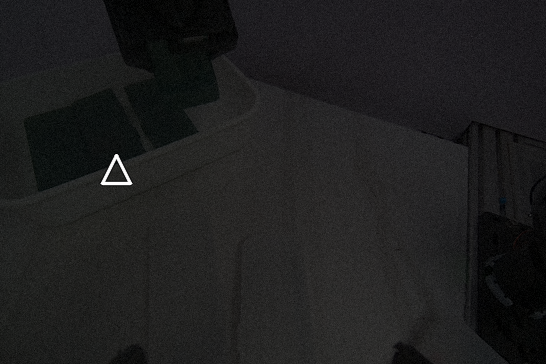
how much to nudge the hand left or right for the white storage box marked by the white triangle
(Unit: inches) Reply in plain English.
Maybe 7 inches left.
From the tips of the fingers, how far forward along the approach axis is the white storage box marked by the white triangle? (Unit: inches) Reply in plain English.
9 inches from the fingertips.
